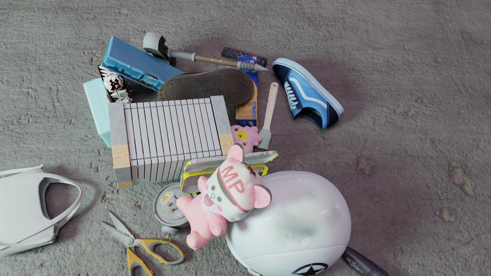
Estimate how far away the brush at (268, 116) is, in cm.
94.4
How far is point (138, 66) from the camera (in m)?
0.893
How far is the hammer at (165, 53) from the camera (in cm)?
93.7
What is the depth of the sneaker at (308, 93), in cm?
93.1
